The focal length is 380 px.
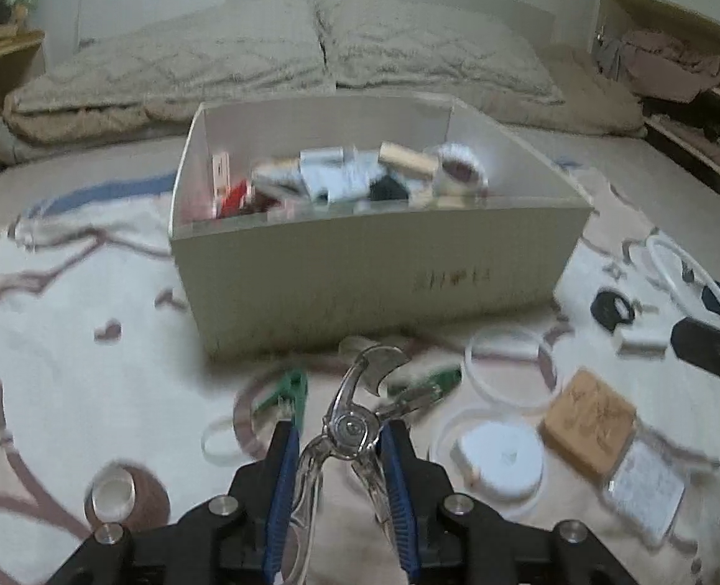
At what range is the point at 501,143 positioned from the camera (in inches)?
14.19

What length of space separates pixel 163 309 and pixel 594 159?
0.929 m

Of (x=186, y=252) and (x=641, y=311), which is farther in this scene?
(x=641, y=311)

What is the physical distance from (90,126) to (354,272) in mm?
691

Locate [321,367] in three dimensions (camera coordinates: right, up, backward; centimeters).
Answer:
(-2.7, -5.2, -25.8)

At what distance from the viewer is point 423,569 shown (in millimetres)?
57

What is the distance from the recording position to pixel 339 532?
0.170 meters

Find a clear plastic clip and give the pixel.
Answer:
(350, 429)

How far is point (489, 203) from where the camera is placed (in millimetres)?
229

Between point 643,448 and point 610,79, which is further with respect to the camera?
point 610,79

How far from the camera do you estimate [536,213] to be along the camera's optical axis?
243 millimetres

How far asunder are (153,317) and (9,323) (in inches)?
5.84

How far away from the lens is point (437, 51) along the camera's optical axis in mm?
777

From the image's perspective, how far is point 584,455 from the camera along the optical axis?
19.6 centimetres

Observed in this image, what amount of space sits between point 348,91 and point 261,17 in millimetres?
310

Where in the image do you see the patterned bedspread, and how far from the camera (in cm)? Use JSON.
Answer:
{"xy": [49, 308], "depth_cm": 26.0}

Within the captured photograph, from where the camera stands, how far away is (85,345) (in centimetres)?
24.5

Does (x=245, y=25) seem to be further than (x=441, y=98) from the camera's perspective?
Yes

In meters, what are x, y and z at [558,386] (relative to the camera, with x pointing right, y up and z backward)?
(0.151, -0.067, -0.255)
